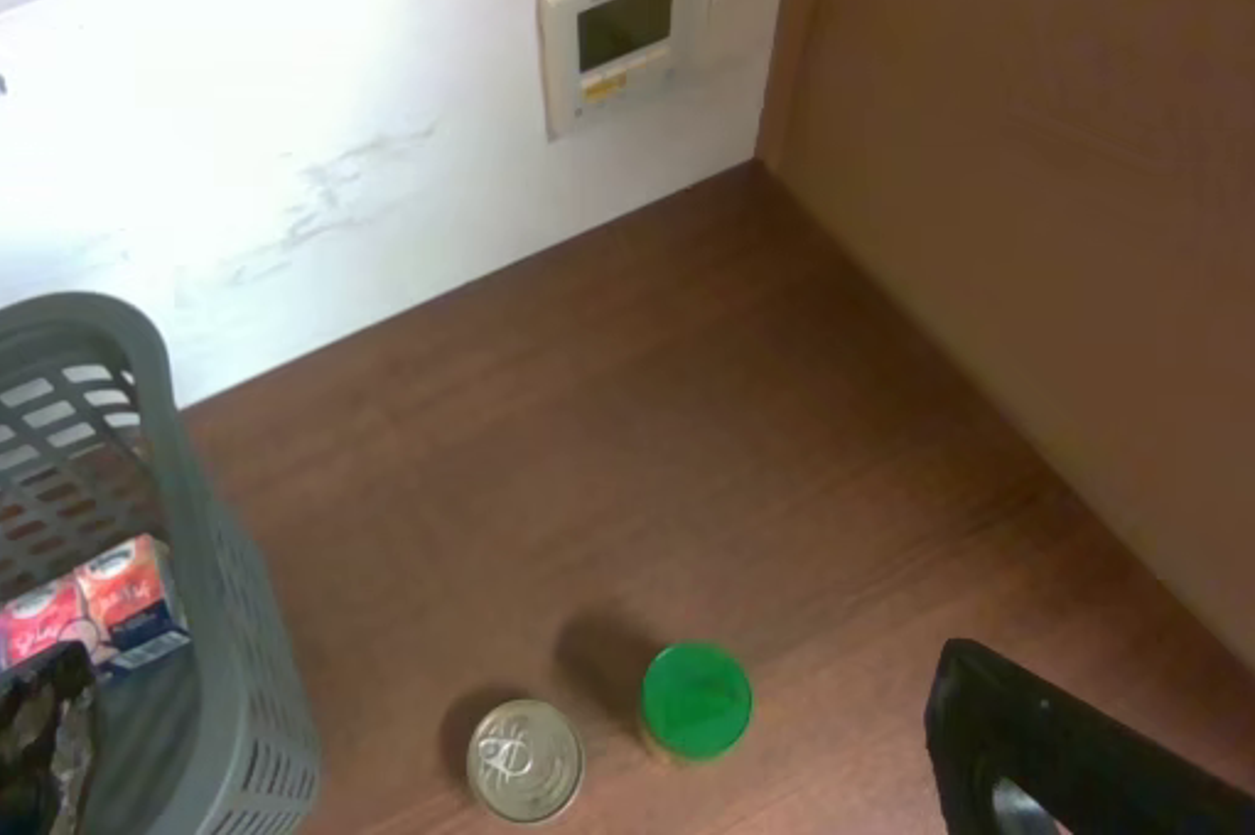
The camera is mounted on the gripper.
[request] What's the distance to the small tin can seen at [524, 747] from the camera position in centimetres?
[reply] I'd say 52 cm.
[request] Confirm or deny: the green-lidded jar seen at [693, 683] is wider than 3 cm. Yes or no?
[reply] Yes.
